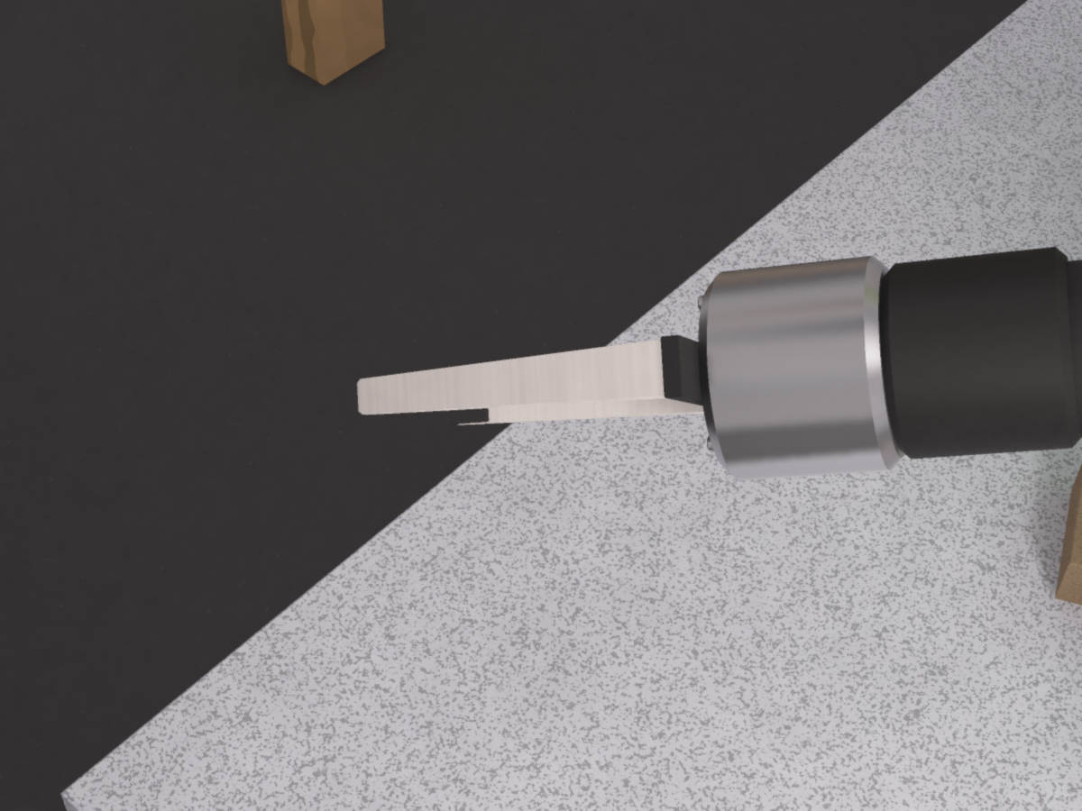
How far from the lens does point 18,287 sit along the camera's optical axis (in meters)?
2.109

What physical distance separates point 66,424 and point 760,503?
3.870 ft

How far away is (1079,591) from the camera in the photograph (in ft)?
3.063

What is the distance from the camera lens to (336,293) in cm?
211.4

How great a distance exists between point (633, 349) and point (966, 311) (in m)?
0.096

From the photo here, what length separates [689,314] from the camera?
42.73 inches

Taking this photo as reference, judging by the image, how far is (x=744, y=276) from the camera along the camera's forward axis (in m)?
0.533

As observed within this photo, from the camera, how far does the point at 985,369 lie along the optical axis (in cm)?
49.5

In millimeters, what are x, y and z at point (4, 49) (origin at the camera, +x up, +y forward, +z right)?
(496, 2427, -747)

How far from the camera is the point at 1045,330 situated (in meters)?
0.490

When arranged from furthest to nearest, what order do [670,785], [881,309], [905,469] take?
[905,469] → [670,785] → [881,309]

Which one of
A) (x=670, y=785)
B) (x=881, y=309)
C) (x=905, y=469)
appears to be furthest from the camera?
(x=905, y=469)

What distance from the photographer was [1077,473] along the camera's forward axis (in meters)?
0.984

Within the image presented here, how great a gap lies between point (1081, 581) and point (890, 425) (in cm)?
46.1

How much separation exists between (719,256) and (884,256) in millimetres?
107

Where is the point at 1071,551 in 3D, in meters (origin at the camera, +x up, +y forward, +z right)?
(-0.077, 0.927, 0.282)

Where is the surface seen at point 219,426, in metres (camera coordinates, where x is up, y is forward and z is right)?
(-0.024, 1.966, -0.362)

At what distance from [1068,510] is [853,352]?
526 mm

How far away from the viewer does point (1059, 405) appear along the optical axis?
49.4 centimetres

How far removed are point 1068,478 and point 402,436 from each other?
1.064 metres

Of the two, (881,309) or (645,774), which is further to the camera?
(645,774)

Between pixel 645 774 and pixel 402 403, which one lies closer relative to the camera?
pixel 402 403

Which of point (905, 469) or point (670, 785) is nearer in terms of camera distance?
point (670, 785)
